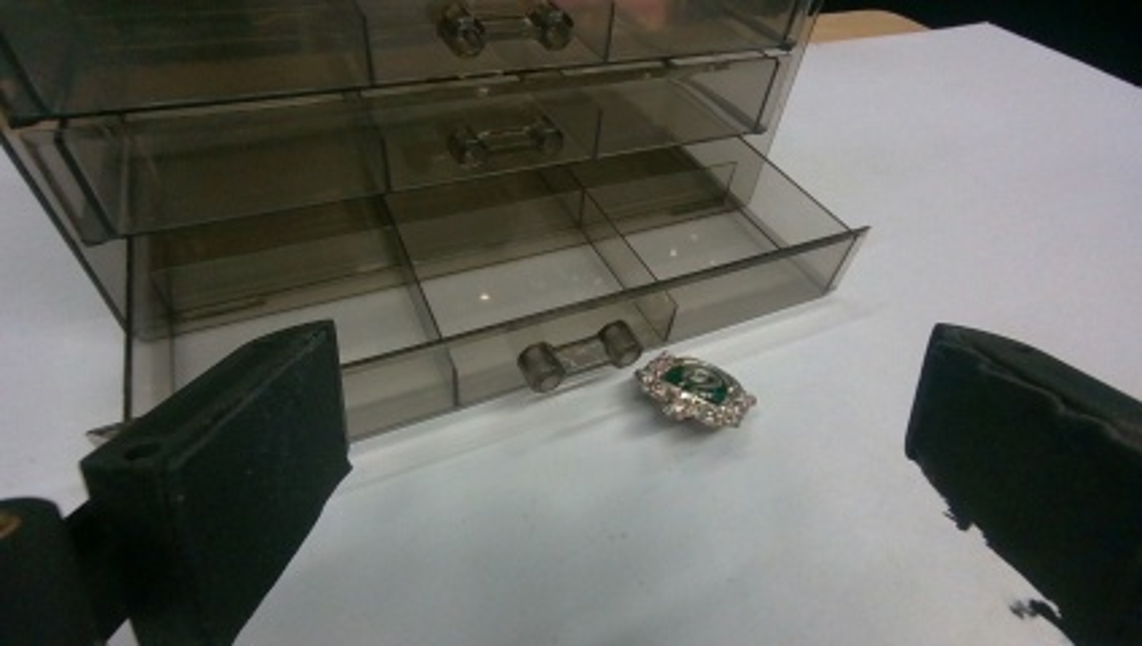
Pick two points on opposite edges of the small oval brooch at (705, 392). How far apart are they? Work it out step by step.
Actual size: about 3.7 cm
Opposite edges: (637, 380), (754, 402)
Apparent size = sqrt((754 - 637)^2 + (402 - 380)^2) = 119 px
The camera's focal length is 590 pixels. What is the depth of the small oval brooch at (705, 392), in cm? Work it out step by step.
Distance = focal length * actual size / apparent size = 590 * 3.7 / 119 = 18.3 cm
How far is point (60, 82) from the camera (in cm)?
12.8
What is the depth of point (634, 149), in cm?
21.0
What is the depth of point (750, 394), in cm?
18.8
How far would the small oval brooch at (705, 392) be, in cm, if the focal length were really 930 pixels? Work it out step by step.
Distance = focal length * actual size / apparent size = 930 * 3.7 / 119 = 28.9 cm
